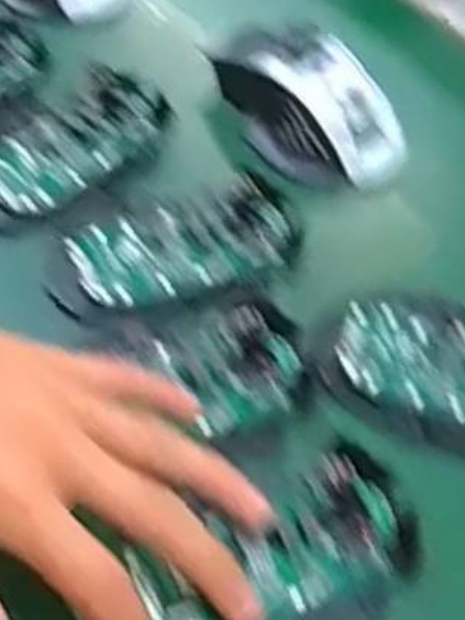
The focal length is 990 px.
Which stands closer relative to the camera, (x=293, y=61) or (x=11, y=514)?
(x=11, y=514)

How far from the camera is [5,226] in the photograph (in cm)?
46.0

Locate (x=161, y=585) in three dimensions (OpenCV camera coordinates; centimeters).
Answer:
(-2.5, 9.6, 34.2)

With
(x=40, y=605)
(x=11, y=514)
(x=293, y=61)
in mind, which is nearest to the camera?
(x=11, y=514)

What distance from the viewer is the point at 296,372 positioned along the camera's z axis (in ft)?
1.348

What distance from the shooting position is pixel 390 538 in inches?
14.27

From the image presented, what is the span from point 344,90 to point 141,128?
0.104m

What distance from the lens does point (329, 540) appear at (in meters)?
0.358

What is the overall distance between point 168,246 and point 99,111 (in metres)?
0.093

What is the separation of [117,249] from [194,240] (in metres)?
0.036

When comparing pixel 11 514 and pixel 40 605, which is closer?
pixel 11 514

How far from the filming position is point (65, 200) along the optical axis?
0.461m

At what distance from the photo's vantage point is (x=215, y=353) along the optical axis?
0.409 meters

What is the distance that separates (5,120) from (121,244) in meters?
0.097

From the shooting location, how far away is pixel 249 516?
349 mm

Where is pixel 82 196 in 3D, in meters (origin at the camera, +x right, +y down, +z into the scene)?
(-0.071, -0.053, 0.464)

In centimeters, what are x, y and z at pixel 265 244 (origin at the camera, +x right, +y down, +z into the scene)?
(1.5, -2.9, 44.4)

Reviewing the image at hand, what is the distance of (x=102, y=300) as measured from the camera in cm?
42.7

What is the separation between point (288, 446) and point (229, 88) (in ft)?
0.716

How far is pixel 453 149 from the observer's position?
921 millimetres

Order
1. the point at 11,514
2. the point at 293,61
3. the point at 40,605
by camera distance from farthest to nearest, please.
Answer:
the point at 293,61, the point at 40,605, the point at 11,514

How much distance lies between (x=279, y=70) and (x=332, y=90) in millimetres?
28
